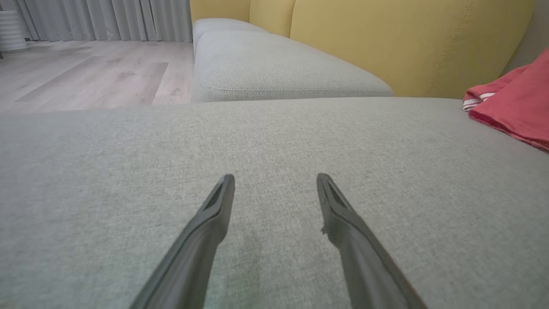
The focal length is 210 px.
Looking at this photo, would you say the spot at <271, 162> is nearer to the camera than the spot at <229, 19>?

yes

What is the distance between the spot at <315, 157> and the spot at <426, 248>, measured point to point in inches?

3.6 inches

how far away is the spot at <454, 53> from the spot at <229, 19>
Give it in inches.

85.3 inches

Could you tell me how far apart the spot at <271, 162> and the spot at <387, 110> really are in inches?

8.5 inches

